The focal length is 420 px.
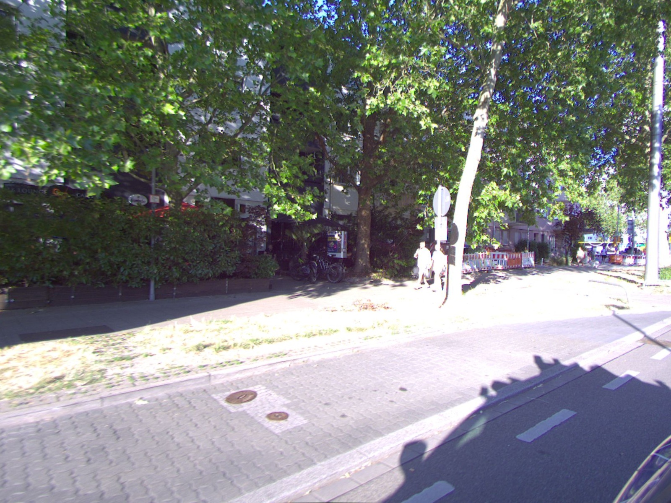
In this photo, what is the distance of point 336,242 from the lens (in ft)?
54.4

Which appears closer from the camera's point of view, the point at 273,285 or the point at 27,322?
the point at 27,322

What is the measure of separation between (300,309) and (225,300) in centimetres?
229

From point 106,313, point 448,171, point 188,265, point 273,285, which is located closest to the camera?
point 106,313

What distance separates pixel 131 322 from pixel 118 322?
0.83ft

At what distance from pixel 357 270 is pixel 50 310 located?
11.7m

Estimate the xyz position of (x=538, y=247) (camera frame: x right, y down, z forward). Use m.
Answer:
(16.51, -0.34, 34.13)

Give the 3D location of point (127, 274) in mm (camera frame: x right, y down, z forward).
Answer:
(-5088, 541, 10124)

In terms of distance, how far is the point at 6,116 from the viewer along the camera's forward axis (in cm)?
474

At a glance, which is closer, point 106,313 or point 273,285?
point 106,313

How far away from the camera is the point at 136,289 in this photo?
1025 centimetres

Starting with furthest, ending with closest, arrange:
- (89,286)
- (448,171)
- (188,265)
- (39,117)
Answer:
(448,171) → (188,265) → (89,286) → (39,117)

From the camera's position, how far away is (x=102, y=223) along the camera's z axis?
9.24 metres

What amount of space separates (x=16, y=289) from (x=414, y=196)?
41.6ft

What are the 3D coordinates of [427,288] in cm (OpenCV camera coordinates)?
(309, 120, 1412)

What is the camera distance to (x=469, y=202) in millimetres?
12342

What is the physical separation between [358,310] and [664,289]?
12.2 metres

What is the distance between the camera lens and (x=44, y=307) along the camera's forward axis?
885 centimetres

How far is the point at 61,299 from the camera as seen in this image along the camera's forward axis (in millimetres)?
9158

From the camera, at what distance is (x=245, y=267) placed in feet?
39.0

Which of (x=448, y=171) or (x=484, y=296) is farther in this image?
(x=448, y=171)

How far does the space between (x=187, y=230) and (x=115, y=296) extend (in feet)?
7.38

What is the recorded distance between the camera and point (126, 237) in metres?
9.67
